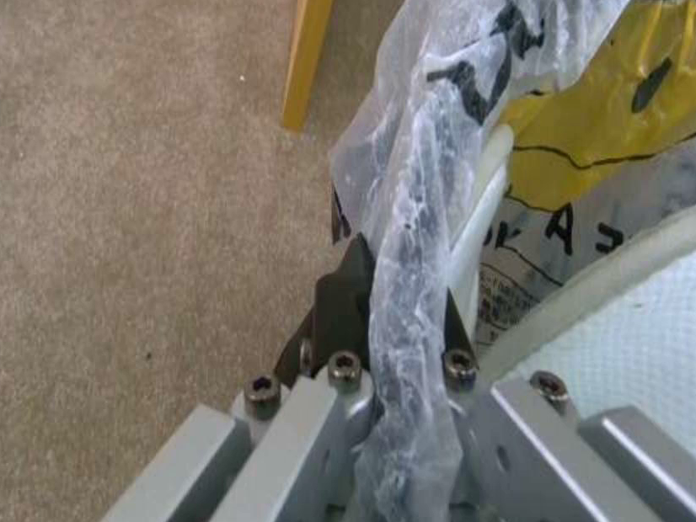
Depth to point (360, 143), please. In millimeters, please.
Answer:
164mm, roughly.
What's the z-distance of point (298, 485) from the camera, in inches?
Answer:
I'd say 2.9in.
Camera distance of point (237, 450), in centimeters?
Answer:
Looks like 8.4cm.
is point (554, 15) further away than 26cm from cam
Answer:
no
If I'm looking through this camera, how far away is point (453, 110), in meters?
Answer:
The camera is 0.119m from point (453, 110).
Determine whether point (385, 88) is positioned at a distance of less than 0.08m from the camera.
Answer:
no
